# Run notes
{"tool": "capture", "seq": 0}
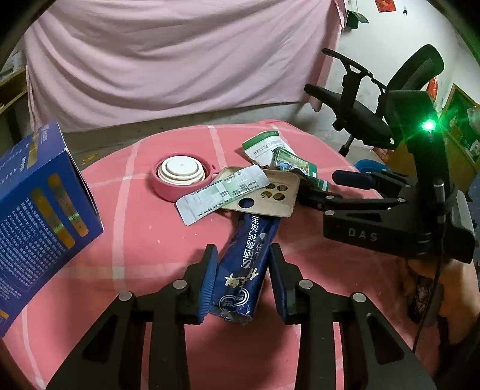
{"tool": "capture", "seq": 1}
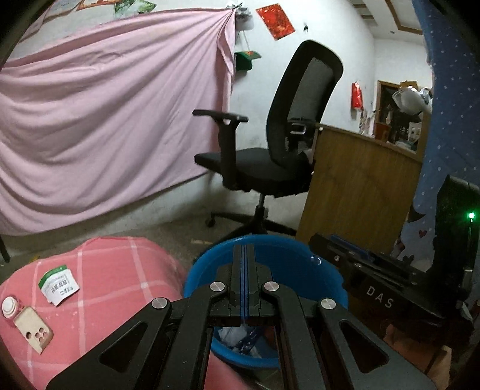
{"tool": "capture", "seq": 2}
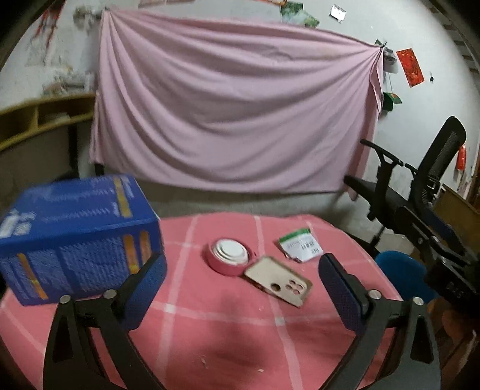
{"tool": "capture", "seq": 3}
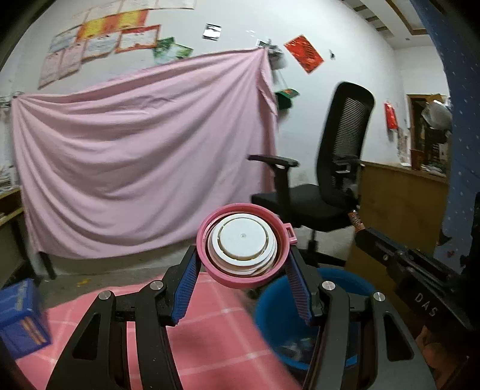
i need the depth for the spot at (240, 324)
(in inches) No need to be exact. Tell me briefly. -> Approximately 9 inches.
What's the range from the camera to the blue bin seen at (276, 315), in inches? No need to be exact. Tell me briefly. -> It's about 14 inches away.
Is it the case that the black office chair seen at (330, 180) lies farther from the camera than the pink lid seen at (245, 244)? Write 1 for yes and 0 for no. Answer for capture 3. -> 1
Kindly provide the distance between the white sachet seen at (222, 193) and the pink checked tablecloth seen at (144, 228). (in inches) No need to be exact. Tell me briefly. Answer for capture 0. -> Best guess: 3 inches.
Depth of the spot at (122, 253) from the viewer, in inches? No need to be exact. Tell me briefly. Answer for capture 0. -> 4 inches.
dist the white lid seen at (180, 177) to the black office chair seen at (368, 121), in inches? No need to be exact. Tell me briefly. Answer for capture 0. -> Roughly 29 inches.
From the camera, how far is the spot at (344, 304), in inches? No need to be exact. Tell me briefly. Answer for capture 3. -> The camera is 2 inches from the spot at (344, 304).
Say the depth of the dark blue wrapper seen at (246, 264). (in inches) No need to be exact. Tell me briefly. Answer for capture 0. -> The camera is 4 inches from the dark blue wrapper seen at (246, 264).
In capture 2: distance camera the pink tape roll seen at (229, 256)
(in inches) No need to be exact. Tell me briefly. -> About 8 inches from the camera.
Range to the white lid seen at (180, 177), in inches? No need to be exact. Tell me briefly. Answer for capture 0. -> Its depth is about 6 inches.
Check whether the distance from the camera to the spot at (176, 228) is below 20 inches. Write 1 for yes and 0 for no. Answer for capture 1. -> 0
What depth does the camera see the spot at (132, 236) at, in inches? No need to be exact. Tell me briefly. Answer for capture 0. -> That's 5 inches.
